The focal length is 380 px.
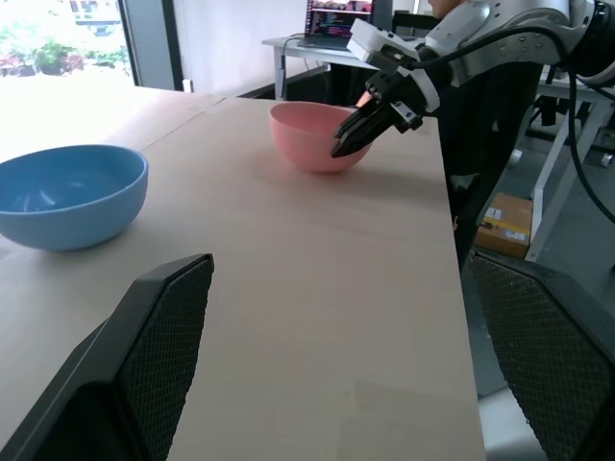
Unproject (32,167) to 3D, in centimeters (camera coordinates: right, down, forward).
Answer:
(-24.6, -5.7, 33.5)

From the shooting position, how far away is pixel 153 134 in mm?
549

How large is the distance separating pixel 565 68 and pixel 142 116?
58.2 cm

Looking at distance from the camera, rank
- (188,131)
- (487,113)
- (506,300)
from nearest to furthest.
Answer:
(506,300)
(188,131)
(487,113)

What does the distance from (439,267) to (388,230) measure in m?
0.06

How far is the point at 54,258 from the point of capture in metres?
0.30

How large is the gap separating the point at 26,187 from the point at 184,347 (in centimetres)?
33.9

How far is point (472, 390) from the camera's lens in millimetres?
218

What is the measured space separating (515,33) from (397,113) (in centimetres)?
12.1

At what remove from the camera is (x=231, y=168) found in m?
0.45

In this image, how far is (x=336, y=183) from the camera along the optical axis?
42.4 cm

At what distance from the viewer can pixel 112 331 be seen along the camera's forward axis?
6.5 cm

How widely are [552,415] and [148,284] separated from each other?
0.08 m

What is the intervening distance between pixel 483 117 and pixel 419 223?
2.196ft

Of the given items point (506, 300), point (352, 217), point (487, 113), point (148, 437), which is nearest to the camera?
point (148, 437)

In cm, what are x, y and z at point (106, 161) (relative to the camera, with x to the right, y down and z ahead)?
(-19.5, -6.7, 36.4)

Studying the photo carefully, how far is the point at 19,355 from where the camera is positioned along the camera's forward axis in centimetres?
22.4

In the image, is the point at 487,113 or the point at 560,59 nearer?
the point at 560,59

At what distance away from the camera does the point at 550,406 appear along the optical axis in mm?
70

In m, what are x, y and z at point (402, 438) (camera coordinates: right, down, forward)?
(0.047, 0.105, 0.190)

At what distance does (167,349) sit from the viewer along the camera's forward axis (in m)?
0.07

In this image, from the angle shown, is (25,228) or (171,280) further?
(25,228)

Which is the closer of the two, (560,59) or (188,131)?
(560,59)
